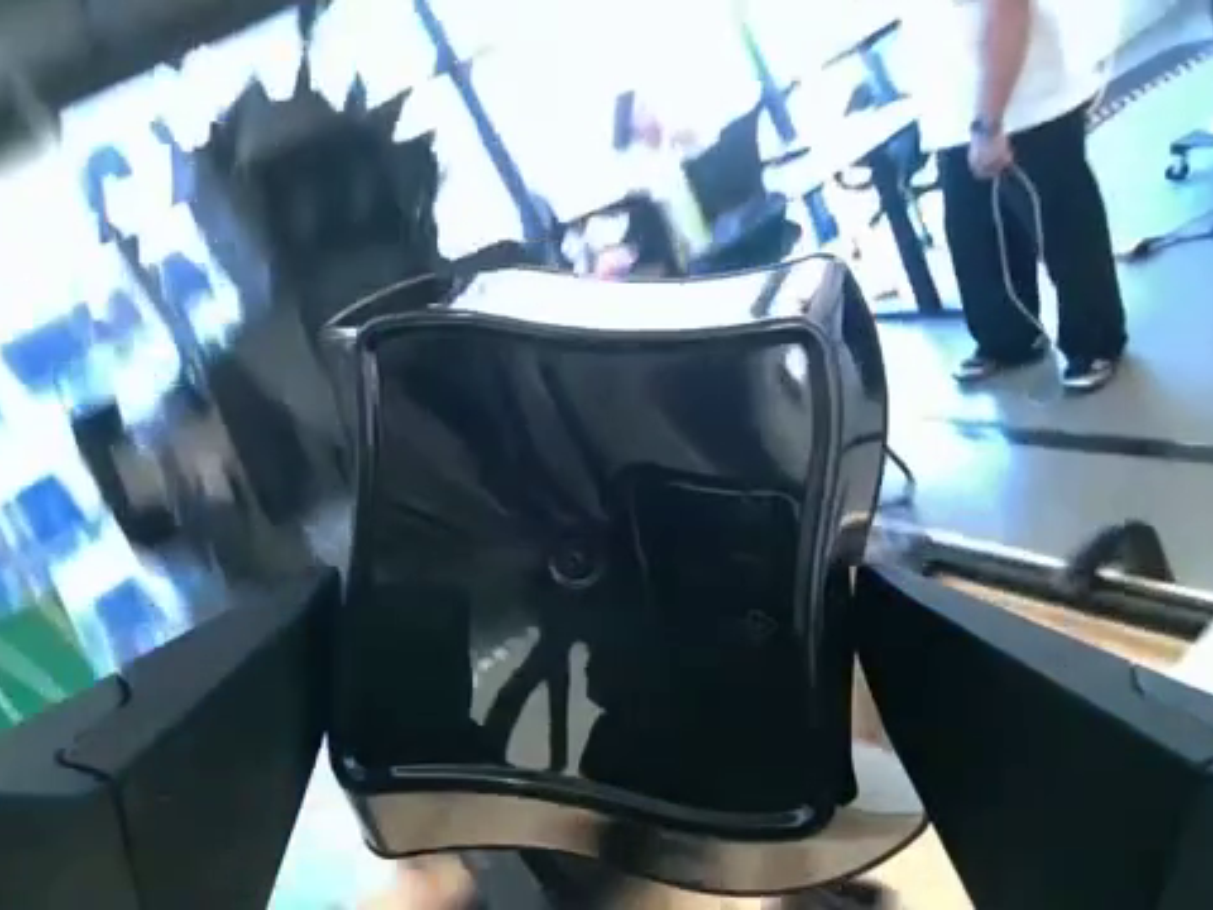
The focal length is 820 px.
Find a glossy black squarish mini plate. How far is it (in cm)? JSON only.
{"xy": [592, 529], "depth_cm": 9.6}
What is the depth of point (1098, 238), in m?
2.191
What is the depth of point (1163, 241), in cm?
284.1
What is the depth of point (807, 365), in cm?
9.3
